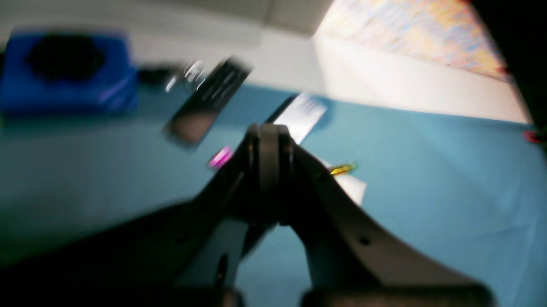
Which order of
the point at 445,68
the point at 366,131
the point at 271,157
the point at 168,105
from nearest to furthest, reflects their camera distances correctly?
the point at 271,157 → the point at 168,105 → the point at 366,131 → the point at 445,68

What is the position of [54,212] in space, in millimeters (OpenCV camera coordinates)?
(-212, 57, 224)

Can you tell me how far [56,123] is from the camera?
251 mm

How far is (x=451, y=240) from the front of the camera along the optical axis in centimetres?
37.3

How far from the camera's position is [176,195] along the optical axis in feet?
0.870

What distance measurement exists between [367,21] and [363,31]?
0.143 feet

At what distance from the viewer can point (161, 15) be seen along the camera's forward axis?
0.356 metres

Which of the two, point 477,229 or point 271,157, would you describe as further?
point 477,229

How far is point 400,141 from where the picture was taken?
0.417 m

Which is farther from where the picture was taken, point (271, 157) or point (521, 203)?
point (521, 203)

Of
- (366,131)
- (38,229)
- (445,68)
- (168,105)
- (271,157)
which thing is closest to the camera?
(271,157)

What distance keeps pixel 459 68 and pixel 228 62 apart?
23.67 inches

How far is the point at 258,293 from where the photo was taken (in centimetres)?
25.7

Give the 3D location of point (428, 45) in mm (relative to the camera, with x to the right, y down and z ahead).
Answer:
(390, -274, 586)

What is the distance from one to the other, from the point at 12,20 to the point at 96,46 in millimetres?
147

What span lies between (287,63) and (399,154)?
24.8cm

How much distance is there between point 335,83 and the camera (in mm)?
417

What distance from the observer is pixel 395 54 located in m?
0.518

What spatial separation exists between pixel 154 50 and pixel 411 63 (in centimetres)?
52.0

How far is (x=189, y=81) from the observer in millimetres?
322

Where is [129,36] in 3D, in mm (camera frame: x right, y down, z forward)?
(-203, -165, 327)

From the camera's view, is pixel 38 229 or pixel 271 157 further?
pixel 38 229

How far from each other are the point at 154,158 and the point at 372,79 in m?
0.410
